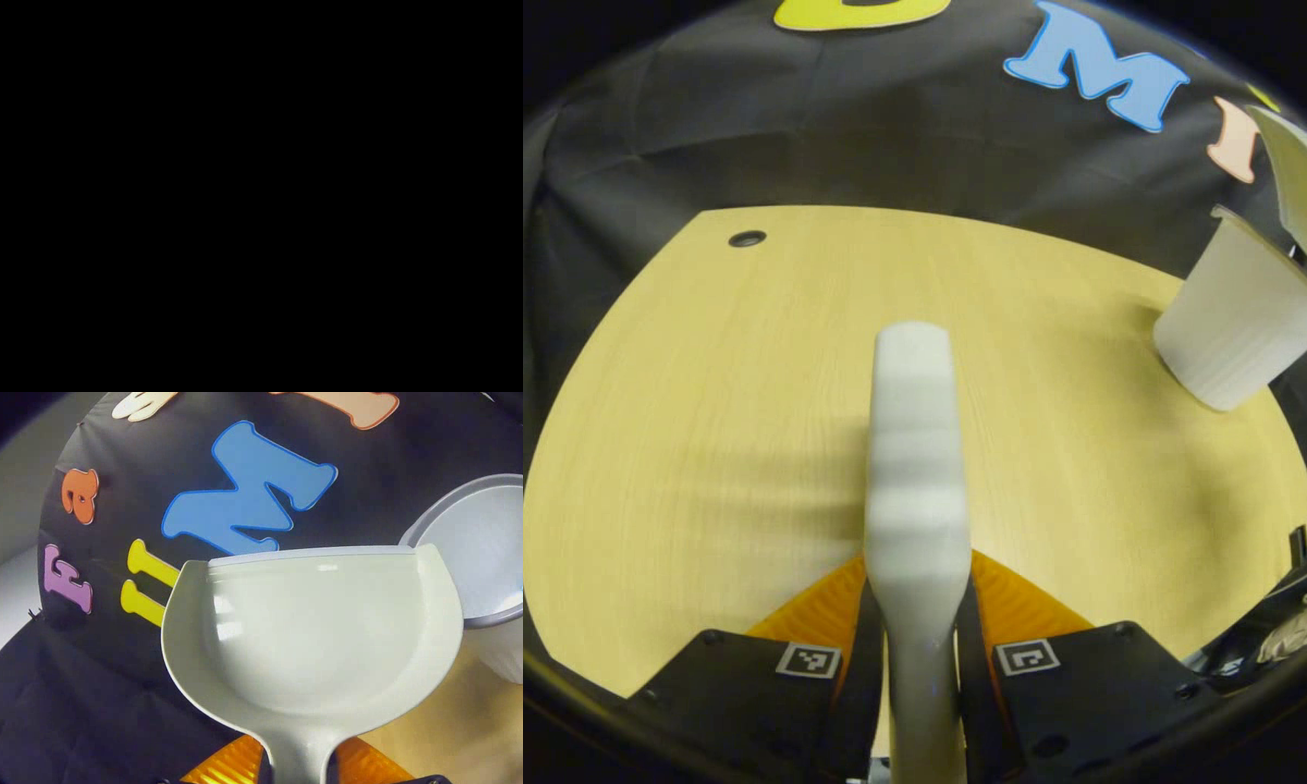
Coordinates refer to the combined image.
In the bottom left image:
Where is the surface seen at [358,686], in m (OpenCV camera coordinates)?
(0.060, 0.070, 0.134)

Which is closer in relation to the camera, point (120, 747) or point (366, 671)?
point (366, 671)

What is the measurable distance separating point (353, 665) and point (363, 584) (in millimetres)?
65

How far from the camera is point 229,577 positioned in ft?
0.642

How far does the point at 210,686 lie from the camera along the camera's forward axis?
147mm

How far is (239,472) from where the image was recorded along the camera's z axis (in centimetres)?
50.8

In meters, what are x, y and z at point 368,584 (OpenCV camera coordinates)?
(0.076, -0.005, 0.162)

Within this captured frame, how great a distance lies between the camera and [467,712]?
0.712ft

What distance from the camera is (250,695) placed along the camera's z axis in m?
0.149

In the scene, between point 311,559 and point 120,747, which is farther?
point 120,747

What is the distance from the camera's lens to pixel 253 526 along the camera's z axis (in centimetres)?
58.0

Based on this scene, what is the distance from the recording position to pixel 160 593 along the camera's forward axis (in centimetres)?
69.0

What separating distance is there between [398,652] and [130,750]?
3.665ft

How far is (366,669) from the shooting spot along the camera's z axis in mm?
138

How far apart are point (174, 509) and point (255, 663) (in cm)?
53.7

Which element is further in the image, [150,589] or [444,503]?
[150,589]

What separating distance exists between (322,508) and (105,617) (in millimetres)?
804

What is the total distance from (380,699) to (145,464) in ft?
2.242

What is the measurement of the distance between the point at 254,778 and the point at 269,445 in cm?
61.2

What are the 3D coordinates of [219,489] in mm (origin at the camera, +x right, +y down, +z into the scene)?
(-105, -267, 532)

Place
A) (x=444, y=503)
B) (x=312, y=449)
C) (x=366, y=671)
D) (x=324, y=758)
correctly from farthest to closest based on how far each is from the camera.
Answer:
1. (x=312, y=449)
2. (x=444, y=503)
3. (x=366, y=671)
4. (x=324, y=758)

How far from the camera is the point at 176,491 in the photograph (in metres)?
0.533

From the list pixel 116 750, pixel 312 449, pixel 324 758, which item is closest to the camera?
pixel 324 758
